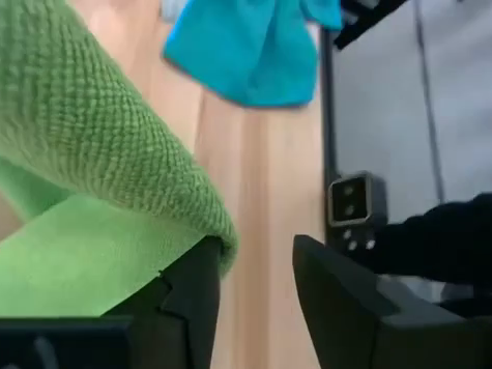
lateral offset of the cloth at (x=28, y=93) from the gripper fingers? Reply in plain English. About 0.06m left.
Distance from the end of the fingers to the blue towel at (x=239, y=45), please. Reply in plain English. Around 0.26m, I'd say.
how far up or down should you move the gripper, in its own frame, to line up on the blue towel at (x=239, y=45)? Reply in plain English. Go 0.08m up.
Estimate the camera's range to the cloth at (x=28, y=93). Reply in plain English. That's 0.08m.
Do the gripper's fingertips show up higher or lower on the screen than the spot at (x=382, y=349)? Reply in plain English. The gripper's fingertips are higher in the image.
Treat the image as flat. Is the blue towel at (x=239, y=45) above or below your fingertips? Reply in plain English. In the image, the blue towel at (x=239, y=45) is above the fingertips.
